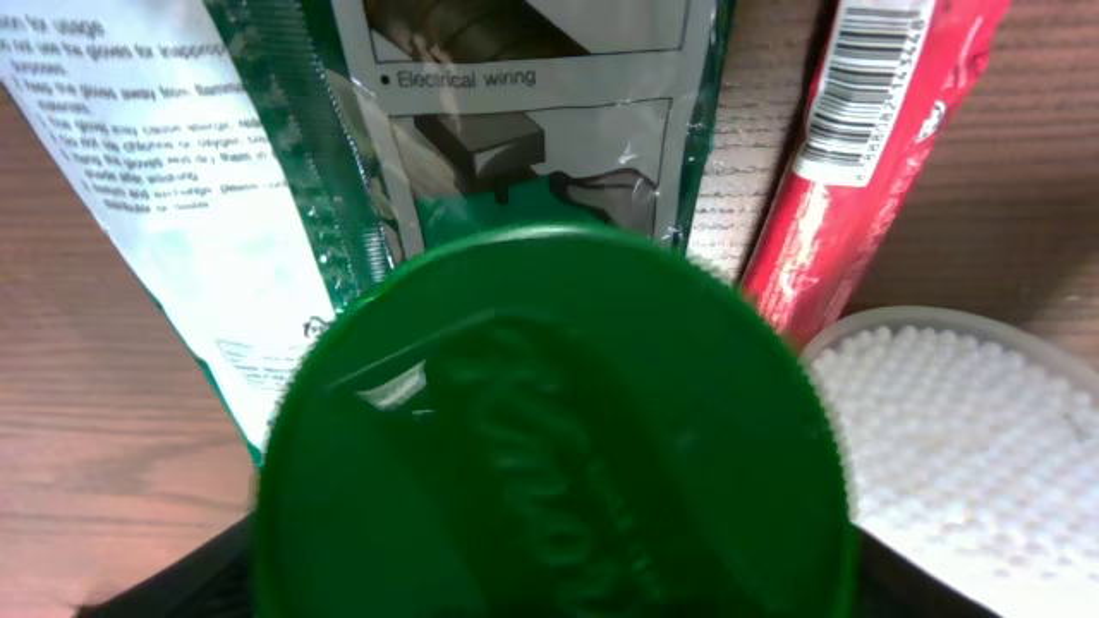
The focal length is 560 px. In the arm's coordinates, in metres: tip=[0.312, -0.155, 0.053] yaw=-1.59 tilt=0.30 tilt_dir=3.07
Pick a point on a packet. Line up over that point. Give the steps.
Packet: at (905, 59)
Where the gripper would land: (556, 269)
Gap right in the picture ≈ 0.060 m
Gap up in the picture ≈ 0.057 m
Picture right, in the arm's axes = (cos(yaw), sin(yaw)) = (cos(-1.59), sin(-1.59)) = (-0.019, -1.000)
Picture up, in the arm's axes = (-sin(yaw), cos(yaw)) = (1.000, -0.019)
Move = gap right × picture right + gap up × picture up = 0.060 × (-0.019, -1.000) + 0.057 × (1.000, -0.019) = (0.056, -0.061) m
New position = tip + move = (0.312, -0.155) + (0.056, -0.061) = (0.368, -0.216) m
Distance to move = √(0.056² + (-0.061)²) = 0.083 m
Lined up already (within 0.02 m)? 0.083 ≥ 0.02, so no
